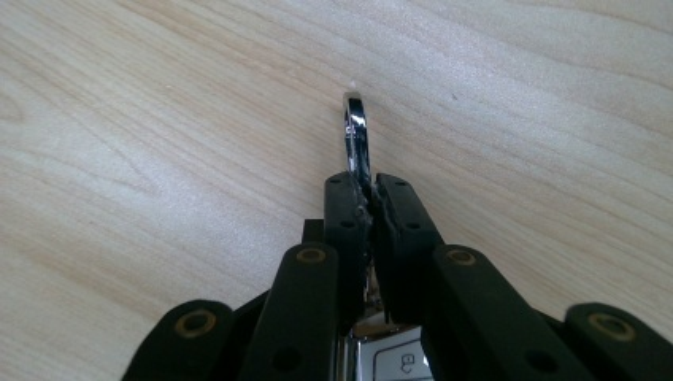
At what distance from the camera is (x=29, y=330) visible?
12.0cm

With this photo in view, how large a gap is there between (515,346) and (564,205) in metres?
0.083

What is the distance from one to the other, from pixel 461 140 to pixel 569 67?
0.136ft

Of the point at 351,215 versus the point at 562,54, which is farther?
the point at 562,54

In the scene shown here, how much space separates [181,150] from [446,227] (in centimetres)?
9.2

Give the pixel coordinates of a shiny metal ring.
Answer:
(356,135)

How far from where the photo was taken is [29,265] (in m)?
0.118

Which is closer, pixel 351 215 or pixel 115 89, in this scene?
pixel 351 215

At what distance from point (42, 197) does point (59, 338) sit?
0.050 metres

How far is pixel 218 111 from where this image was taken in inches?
4.44

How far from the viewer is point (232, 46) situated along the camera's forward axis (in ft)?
0.362

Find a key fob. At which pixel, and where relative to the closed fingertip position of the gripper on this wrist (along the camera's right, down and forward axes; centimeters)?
(397, 361), offset (0.6, 3.3, -2.8)

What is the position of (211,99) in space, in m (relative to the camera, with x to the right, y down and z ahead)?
(-0.040, -0.030, 0.112)

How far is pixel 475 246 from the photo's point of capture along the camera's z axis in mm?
117

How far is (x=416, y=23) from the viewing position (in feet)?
0.359

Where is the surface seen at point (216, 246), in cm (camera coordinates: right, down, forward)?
(-4.0, 1.9, 11.7)

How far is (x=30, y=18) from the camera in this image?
11.0cm

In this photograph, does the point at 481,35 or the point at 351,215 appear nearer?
the point at 351,215

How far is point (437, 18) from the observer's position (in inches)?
4.30
